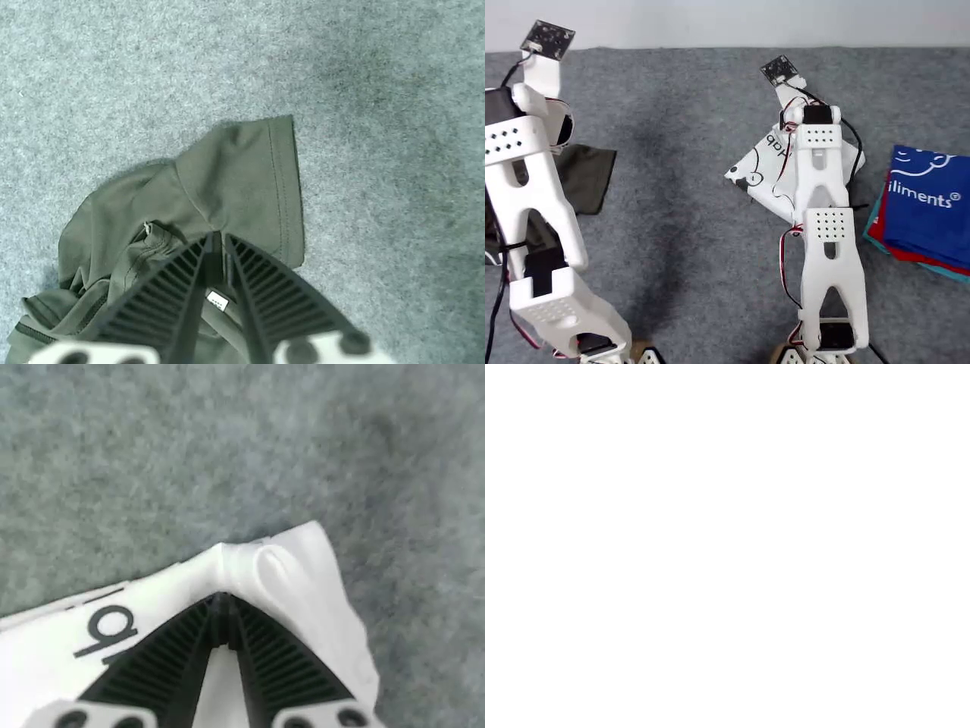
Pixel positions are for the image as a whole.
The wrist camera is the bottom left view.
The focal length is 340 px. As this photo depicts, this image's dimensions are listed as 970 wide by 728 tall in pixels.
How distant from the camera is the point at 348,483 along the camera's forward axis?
0.439 ft

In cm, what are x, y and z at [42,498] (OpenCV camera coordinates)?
(-6.7, -1.6, 11.1)

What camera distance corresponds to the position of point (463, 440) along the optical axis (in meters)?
0.144

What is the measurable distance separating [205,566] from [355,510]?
0.063 metres

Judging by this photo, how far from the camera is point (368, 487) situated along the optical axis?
0.445 feet

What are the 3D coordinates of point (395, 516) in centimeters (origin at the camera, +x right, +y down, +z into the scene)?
(5.9, -1.2, 13.9)

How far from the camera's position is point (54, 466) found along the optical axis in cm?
11.2

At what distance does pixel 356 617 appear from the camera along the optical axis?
0.127m

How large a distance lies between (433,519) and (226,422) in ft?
0.303

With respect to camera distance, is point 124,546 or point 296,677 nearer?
point 296,677

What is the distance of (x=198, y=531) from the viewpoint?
0.401 feet

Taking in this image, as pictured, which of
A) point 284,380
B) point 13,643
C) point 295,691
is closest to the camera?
point 295,691

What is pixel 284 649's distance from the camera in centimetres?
9.8

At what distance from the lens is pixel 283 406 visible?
127mm

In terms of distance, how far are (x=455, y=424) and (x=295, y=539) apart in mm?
88

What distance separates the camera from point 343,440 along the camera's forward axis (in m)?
0.133

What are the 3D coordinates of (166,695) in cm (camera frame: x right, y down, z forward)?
(-2.0, 3.6, 8.4)

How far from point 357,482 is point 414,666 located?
8.0 centimetres

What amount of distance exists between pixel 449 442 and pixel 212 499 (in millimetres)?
102

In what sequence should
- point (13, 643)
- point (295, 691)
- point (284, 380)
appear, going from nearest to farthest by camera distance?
point (295, 691) < point (13, 643) < point (284, 380)

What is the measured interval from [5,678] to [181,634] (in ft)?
0.189

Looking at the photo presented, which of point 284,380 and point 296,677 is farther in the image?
point 284,380

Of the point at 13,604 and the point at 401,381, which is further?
the point at 401,381
